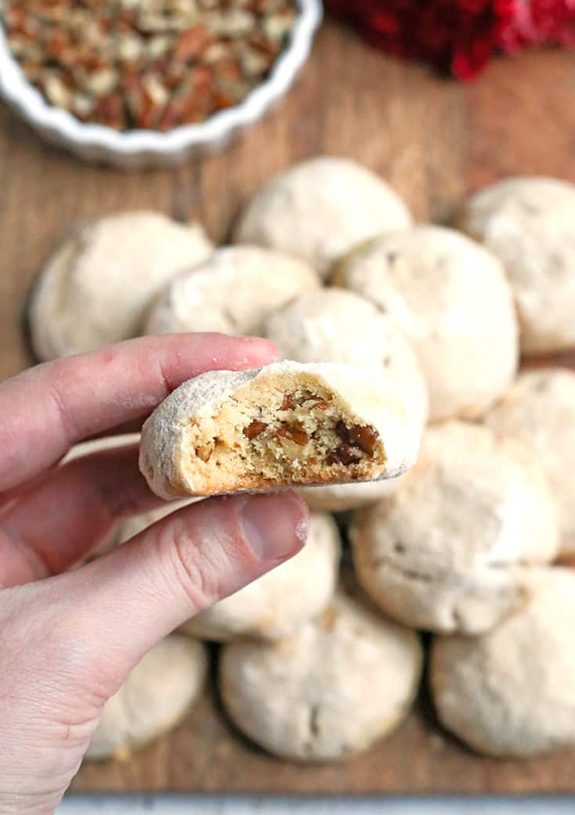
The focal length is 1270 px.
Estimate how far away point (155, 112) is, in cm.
44.0
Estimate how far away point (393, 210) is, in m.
0.43
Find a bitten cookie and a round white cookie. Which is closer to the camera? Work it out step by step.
Bitten cookie: at (274, 430), depth ~ 26.7 cm
Round white cookie: at (349, 345), depth ~ 35.0 cm
Depths: 26.7 < 35.0
Closer to the camera: bitten cookie
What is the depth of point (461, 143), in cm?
46.4
